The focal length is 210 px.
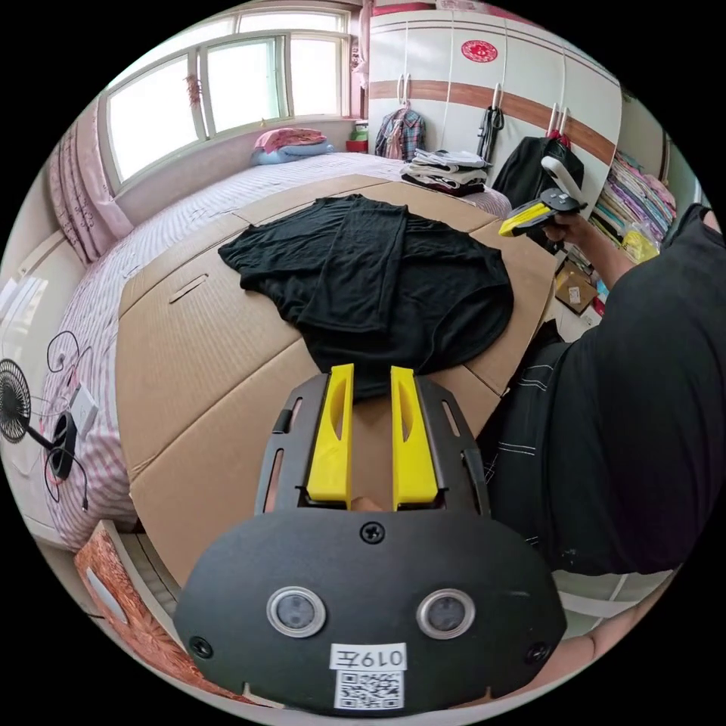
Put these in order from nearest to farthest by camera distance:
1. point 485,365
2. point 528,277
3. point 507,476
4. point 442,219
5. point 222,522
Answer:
1. point 222,522
2. point 507,476
3. point 485,365
4. point 528,277
5. point 442,219

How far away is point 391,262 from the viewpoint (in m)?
0.378

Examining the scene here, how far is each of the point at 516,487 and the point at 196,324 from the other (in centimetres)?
57.3

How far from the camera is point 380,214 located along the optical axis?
514 millimetres

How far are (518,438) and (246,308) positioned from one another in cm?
47.6

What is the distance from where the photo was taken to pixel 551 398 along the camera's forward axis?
0.217 meters

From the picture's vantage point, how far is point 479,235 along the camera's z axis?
0.496 metres

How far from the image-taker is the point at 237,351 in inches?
11.47

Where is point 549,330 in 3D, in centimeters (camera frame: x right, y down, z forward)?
(38.9, -7.8, 34.6)

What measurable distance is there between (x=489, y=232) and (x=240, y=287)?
2.301 feet

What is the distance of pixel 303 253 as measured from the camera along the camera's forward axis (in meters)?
0.407

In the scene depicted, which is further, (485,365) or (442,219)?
(442,219)

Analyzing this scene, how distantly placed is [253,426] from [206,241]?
2.207 ft

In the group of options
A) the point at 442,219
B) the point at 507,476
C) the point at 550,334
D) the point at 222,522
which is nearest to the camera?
the point at 222,522

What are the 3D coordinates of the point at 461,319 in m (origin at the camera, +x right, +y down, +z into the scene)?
(0.158, -0.078, 0.323)

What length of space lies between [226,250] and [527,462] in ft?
2.390

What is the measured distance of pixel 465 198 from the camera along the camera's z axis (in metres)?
0.766

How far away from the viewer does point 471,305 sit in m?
0.341

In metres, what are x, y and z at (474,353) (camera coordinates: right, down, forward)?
(0.166, -0.021, 0.299)

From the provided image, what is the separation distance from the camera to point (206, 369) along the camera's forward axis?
274 millimetres

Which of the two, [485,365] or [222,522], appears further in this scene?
[485,365]

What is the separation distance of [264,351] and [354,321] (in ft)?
0.459

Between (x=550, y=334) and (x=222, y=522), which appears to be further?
(x=550, y=334)
